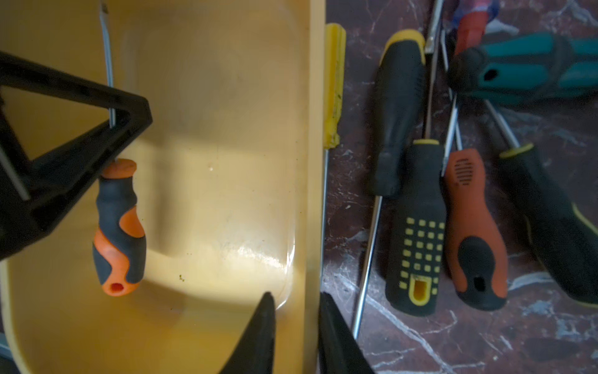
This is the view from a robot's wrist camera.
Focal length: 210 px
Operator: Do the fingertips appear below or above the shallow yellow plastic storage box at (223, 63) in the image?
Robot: The fingertips appear below the shallow yellow plastic storage box at (223, 63) in the image.
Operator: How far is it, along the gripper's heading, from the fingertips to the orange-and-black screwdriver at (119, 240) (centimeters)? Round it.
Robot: About 3 centimeters along the axis.
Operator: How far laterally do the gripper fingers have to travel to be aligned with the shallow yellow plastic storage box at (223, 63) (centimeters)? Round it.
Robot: Around 5 centimeters left.
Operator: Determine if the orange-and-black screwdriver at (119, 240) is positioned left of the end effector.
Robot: yes
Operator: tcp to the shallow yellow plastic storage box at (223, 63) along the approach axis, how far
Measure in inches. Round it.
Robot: 4 inches in the pointing direction.
